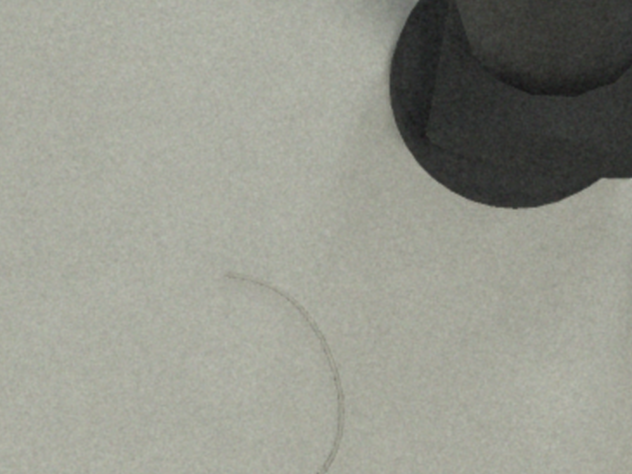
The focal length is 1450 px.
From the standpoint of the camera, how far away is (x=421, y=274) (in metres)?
0.802

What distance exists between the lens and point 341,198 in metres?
0.804

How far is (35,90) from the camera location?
0.803 metres

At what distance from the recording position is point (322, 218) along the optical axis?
80.3 cm
